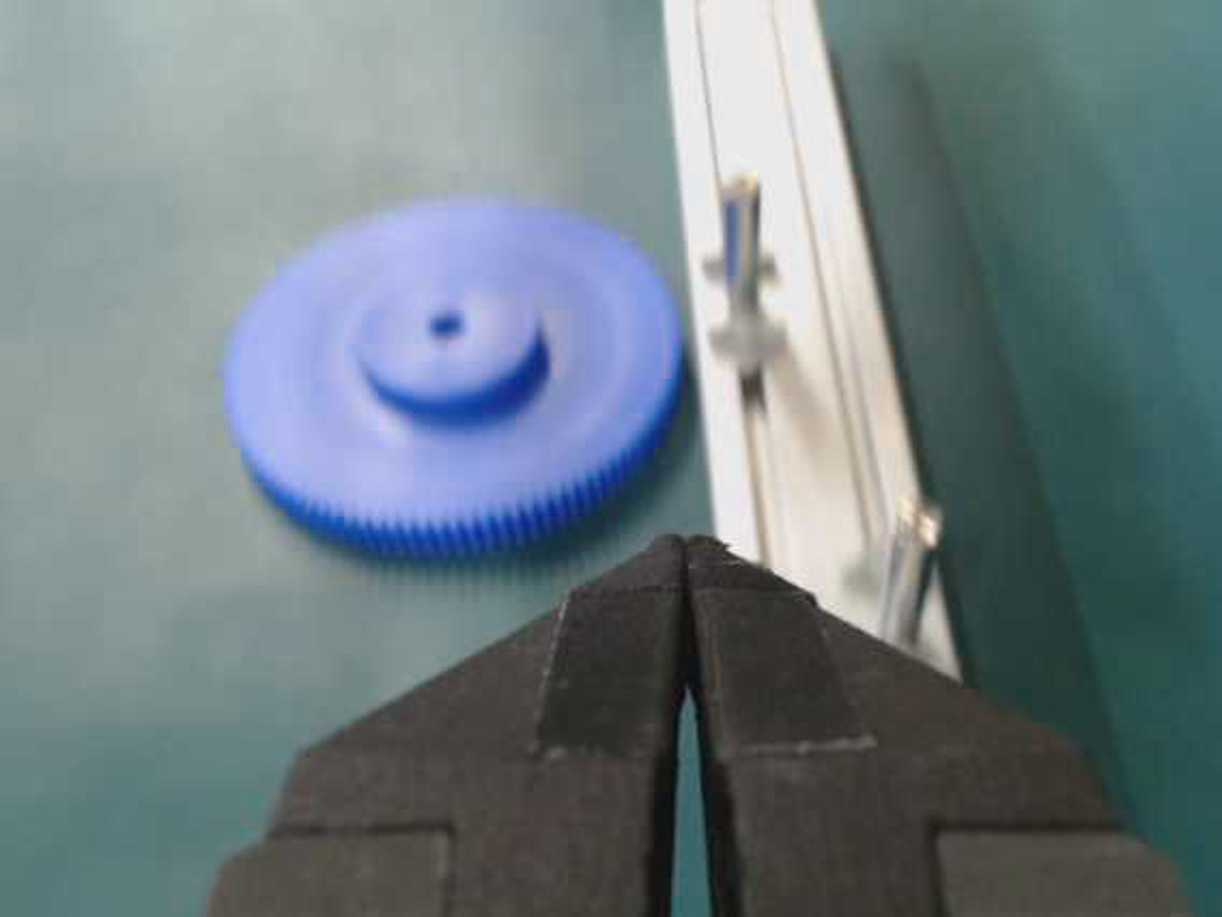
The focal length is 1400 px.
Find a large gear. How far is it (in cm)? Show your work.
Pixel: (446, 382)
Edges: (232, 430), (676, 325)
Size in the image = sqrt((676 - 232)**2 + (430 - 325)**2) = 456 px
Physical size ~ 14.2 cm
Depth = focal length * physical size / size in the image = 1400 * 14.2 / 456 = 43.6 cm
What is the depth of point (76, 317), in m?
0.480
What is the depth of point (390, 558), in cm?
41.5
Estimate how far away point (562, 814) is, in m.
0.087
